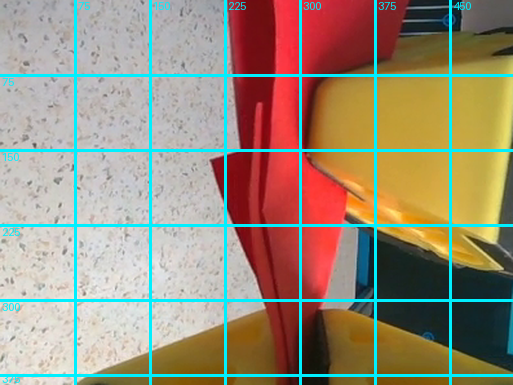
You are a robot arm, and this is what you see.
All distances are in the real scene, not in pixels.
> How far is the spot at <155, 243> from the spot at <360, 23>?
~243 mm
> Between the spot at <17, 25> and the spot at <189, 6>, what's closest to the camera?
The spot at <17, 25>
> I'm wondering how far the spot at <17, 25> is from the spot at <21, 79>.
~22 mm
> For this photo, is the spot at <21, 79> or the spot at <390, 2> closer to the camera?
The spot at <390, 2>
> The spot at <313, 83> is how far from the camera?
~86 mm
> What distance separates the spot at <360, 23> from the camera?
~89 mm
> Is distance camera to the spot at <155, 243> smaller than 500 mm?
Yes
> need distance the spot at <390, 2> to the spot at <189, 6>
~241 mm
